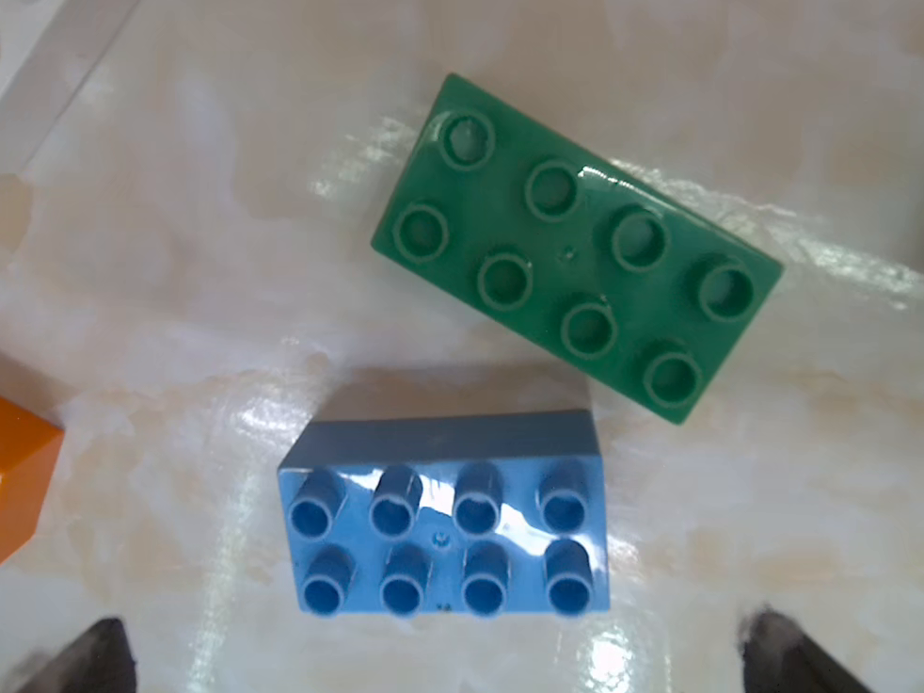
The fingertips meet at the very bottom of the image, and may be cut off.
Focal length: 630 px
* **the light blue brick at (442,522) forward offset from the jaw tips along the approach axis:** 3 cm
